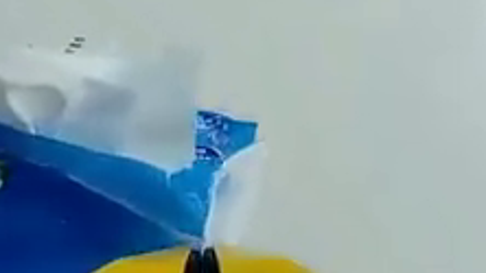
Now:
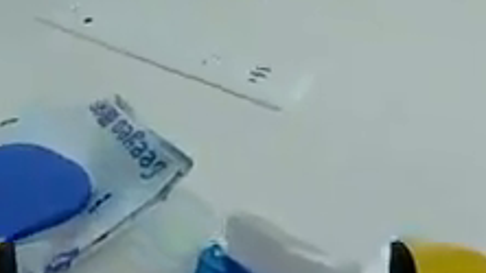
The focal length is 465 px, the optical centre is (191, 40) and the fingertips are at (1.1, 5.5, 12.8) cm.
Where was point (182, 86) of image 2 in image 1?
[12, 68]
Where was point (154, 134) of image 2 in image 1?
out of view
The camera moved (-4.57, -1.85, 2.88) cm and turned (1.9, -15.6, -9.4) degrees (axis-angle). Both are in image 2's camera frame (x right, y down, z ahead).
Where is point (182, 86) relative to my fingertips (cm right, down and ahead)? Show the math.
Match in image 1: (12, 68)
Lens distortion: too large to triangulate
Depth ≈ 39.0 cm
Right of the camera = (x − centre x) × depth / focal length = (182 − 191) × 39.0 / 465 = -0.8 cm
Down from the camera = (y − centre y) × depth / focal length = (86 − 40) × 39.0 / 465 = 3.9 cm
From the fingertips = (right, down, depth) − fingertips = (-0.8, 3.9, 39.0) − (1.1, 5.5, 12.8) = (-1.9, -1.6, 26.2) cm
Between the fingers? no
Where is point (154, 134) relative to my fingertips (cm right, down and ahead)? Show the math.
Match in image 1: out of view, so can't triangulate
Depth ≈ 29.6 cm
Right of the camera = (x − centre x) × depth / focal length = (154 − 191) × 29.6 / 465 = -2.4 cm
Down from the camera = (y − centre y) × depth / focal length = (134 − 40) × 29.6 / 465 = 6.0 cm
From the fingertips = (right, down, depth) − fingertips = (-2.4, 6.0, 29.6) − (1.1, 5.5, 12.8) = (-3.5, 0.5, 16.8) cm
Between the fingers? no
